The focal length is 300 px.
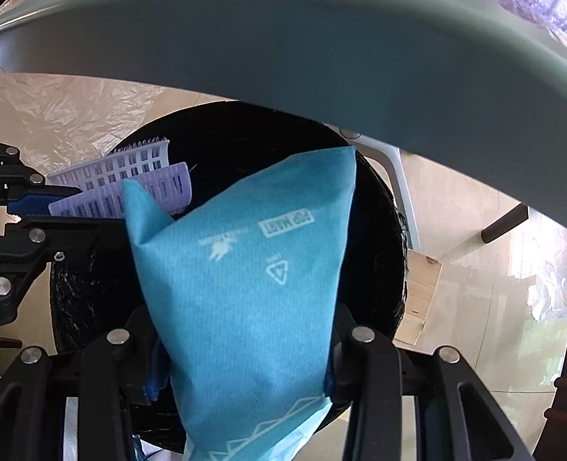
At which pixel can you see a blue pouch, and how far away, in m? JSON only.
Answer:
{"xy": [251, 284], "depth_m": 0.069}

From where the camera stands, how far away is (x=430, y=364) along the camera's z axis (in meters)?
0.073

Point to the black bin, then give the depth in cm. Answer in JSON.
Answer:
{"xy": [382, 250], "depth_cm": 15.8}

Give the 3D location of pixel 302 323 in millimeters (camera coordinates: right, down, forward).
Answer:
(5, 23, 72)

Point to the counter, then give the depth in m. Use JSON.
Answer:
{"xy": [256, 41], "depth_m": 0.049}

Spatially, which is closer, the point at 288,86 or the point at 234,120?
the point at 288,86

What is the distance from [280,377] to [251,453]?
0.026m

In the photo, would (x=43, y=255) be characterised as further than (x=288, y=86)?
Yes

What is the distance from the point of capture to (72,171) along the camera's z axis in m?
0.115

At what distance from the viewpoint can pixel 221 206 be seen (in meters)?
0.075

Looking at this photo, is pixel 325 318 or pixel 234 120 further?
pixel 234 120

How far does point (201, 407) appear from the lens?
6.6 cm

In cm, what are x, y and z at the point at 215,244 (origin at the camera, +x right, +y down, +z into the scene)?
(-1.6, 0.3, 6.8)

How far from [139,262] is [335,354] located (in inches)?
2.19

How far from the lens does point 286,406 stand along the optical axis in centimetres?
6.8

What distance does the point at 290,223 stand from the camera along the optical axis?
0.076m

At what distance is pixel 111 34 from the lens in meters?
0.056

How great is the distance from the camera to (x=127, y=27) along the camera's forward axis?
5.3cm

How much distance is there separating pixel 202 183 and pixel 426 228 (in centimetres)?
82.7
